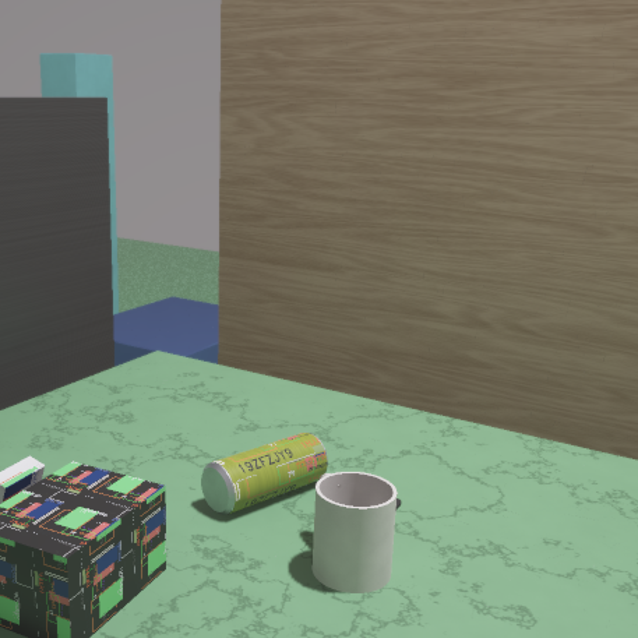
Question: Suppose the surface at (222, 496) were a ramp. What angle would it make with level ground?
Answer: 90 degrees

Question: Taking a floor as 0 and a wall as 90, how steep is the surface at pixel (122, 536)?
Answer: 90 degrees

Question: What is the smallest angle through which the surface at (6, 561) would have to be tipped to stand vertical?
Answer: 0 degrees

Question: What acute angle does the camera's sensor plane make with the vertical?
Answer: 15 degrees

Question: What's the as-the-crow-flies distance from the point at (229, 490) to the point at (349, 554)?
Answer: 15.4 centimeters

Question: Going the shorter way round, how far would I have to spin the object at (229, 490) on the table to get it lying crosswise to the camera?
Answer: 44 degrees

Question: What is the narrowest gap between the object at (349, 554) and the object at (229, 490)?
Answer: 6.2 centimeters

